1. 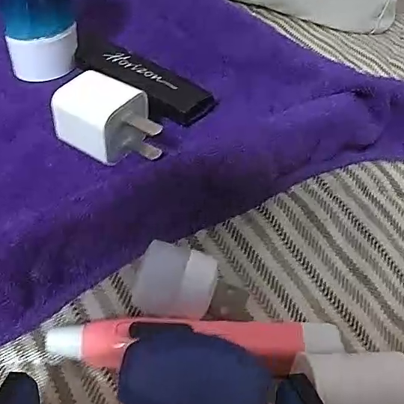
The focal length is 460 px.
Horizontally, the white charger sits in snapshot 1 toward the left.
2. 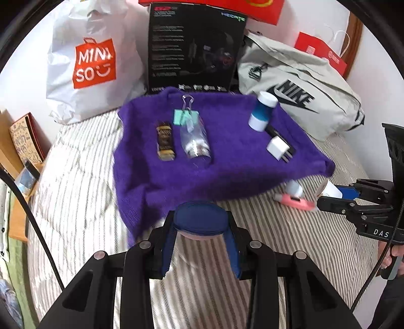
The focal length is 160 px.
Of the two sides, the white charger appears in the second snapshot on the right.
